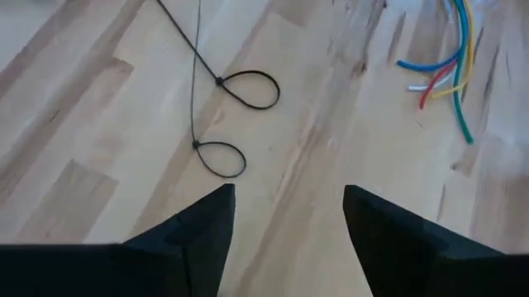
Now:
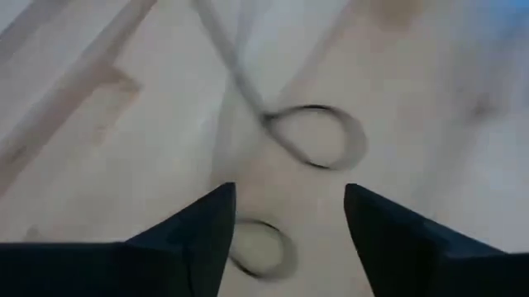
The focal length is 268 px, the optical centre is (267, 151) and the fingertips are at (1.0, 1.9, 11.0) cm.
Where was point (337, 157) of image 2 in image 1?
[268, 102]
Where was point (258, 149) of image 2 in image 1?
[217, 100]
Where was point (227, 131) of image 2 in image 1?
[196, 91]
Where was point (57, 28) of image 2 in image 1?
[71, 32]
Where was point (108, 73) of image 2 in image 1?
[110, 60]
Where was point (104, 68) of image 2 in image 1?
[107, 57]
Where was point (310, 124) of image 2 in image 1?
[248, 82]
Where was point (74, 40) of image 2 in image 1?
[84, 39]
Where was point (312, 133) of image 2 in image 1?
[250, 88]
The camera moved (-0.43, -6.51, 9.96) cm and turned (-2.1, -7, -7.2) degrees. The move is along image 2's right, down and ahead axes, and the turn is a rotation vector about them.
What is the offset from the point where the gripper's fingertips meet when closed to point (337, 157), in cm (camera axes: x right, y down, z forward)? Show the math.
In image 1: (268, 102)
Lens distortion: small
With the camera's turn undone = (268, 102) rotated by (2.1, 7, 7.2) degrees = (308, 94)
Disparity in y = 94 − 157 = -63 px
Pixels from centre = 94 − 151 = -57 px
Depth = (focal length × move down − pixels from centre × move ahead) / disparity = (268 × (-6.51) − (-57) × 9.96) / (-63) = (-1744.68 − (-567.72)) / (-63) = -1176.96 / (-63) = 18.7 cm
Right of the camera = (x − centre x) × depth / focal length = (337 − 267) × 18.7 / 268 = 4.9 cm
Down from the camera = (y − centre y) × depth / focal length = (157 − 151) × 18.7 / 268 = 0.4 cm
From the fingertips = (right, down, depth) − fingertips = (4.9, 0.4, 18.7) − (1.0, 1.9, 11.0) = (3.9, -1.5, 7.7) cm
Would closing now pinch that exact spot? no
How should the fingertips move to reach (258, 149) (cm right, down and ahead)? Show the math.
In image 1: (217, 100)
Lens distortion: small
With the camera's turn undone = (217, 100) rotated by (2.1, 7, 7.2) degrees = (257, 87)
Disparity in y = 87 − 149 = -62 px
Pixels from centre = 87 − 151 = -64 px
Depth = (focal length × move down − pixels from centre × move ahead) / disparity = (268 × (-6.51) − (-64) × 9.96) / (-62) = (-1744.68 − (-637.44)) / (-62) = -1107.24 / (-62) = 17.9 cm
Right of the camera = (x − centre x) × depth / focal length = (258 − 267) × 17.9 / 268 = -0.6 cm
Down from the camera = (y − centre y) × depth / focal length = (149 − 151) × 17.9 / 268 = -0.1 cm
From the fingertips = (right, down, depth) − fingertips = (-0.6, -0.1, 17.9) − (1.0, 1.9, 11.0) = (-1.6, -2.0, 6.9) cm
Would closing now pinch that exact spot? no
